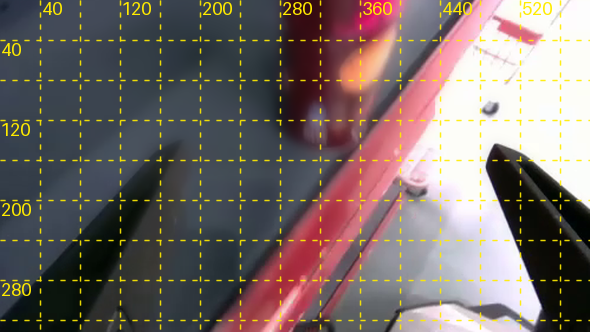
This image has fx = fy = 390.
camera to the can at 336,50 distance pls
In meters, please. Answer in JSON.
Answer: {"result_m": 0.199}
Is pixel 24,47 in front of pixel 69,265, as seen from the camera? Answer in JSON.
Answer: {"result": false}
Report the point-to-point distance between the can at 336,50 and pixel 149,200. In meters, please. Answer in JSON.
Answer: {"result_m": 0.136}
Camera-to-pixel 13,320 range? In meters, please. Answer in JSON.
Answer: {"result_m": 0.068}
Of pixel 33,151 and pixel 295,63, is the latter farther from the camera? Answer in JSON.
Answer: {"result": false}
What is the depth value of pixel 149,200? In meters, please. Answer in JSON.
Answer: {"result_m": 0.096}
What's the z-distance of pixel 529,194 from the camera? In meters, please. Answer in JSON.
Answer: {"result_m": 0.099}
